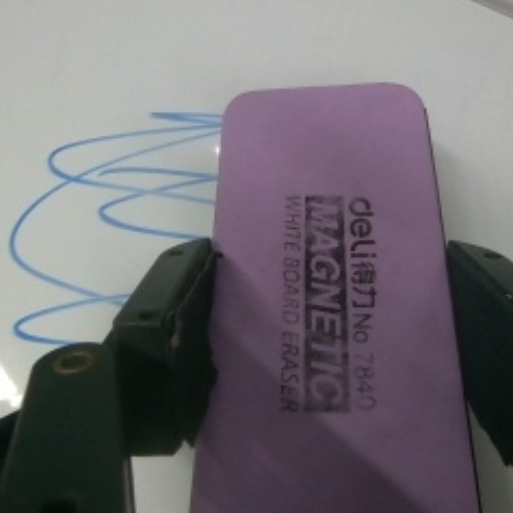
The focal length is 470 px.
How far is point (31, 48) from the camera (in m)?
0.176
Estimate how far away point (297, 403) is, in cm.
7.8
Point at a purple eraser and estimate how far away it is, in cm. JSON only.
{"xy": [334, 436], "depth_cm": 7.6}
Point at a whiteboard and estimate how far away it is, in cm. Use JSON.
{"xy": [24, 107], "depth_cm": 16.4}
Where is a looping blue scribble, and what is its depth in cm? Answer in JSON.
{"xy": [195, 126], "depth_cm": 15.3}
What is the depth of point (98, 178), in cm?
14.8
